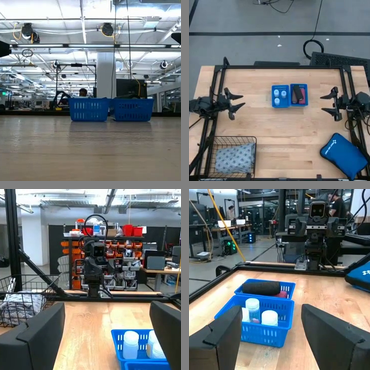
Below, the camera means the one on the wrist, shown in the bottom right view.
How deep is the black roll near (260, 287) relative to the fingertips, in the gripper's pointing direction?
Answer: Looks like 0.315 m.
